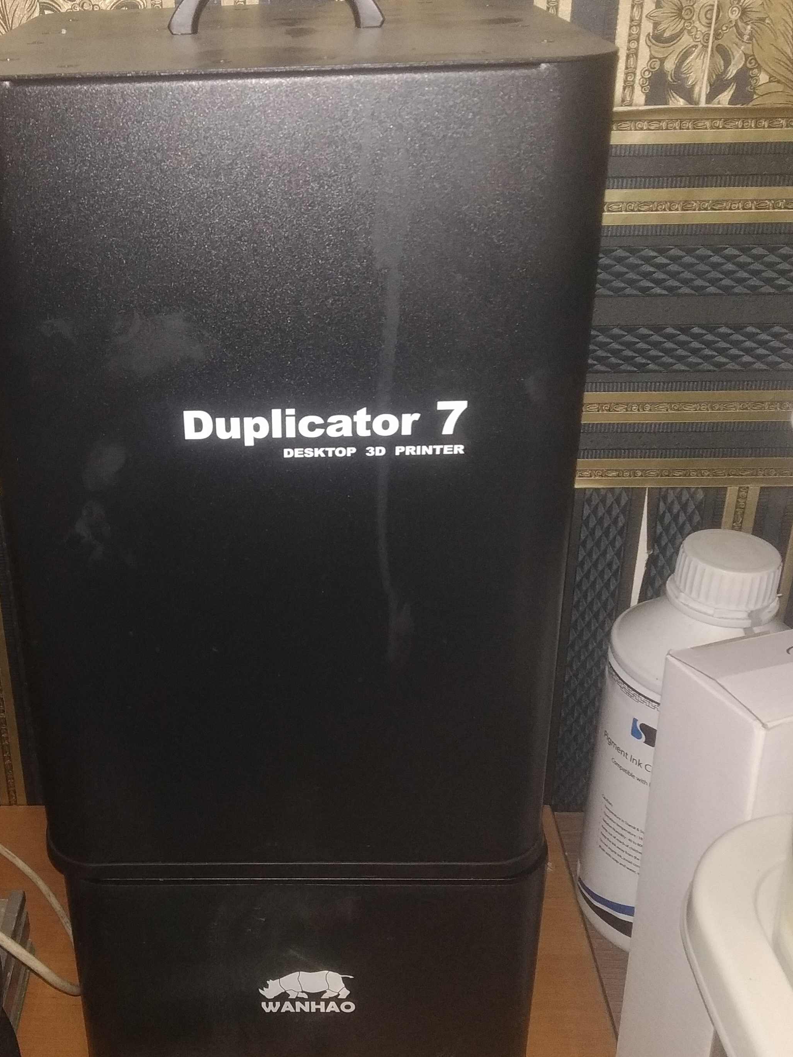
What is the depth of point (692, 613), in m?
0.526
